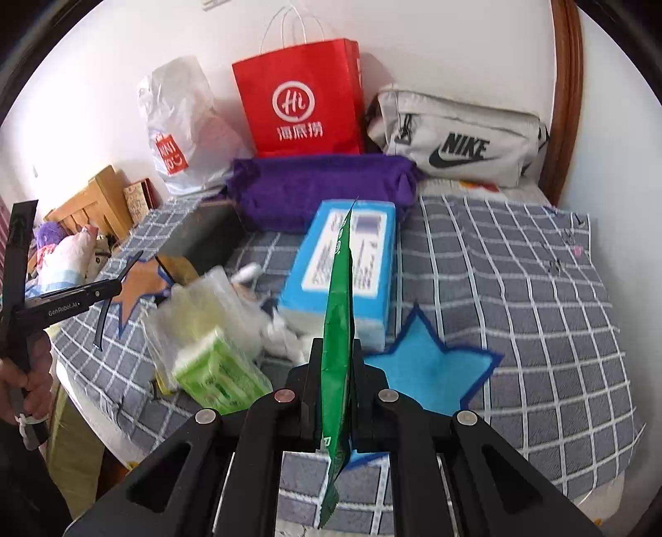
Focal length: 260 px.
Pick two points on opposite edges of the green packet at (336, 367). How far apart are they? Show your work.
Real size ~ 1.0 cm
Endpoints: (321, 367), (349, 368)
Apparent size = sqrt((349 - 321)**2 + (368 - 367)**2) = 28 px
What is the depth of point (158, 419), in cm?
18.8
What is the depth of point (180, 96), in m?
0.324
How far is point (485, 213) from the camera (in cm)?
34.8
